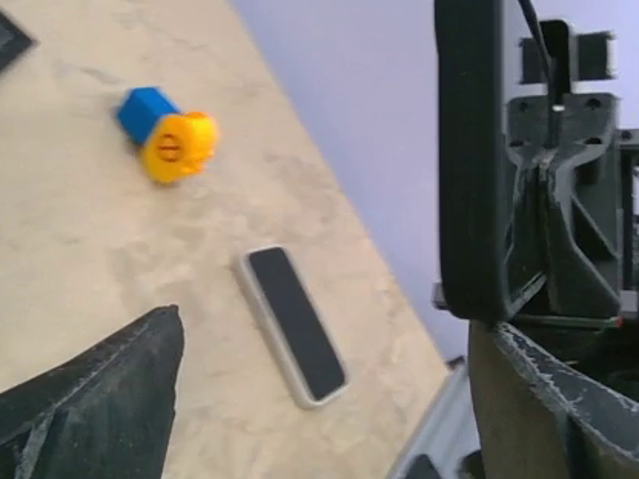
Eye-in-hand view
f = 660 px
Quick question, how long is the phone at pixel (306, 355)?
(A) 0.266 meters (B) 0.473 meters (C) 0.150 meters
(C) 0.150 meters
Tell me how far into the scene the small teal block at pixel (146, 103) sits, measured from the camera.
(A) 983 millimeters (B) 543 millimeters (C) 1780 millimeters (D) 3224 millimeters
(B) 543 millimeters
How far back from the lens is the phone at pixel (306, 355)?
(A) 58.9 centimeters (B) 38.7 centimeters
(A) 58.9 centimeters
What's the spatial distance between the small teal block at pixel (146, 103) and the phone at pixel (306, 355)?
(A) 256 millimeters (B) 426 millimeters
(A) 256 millimeters
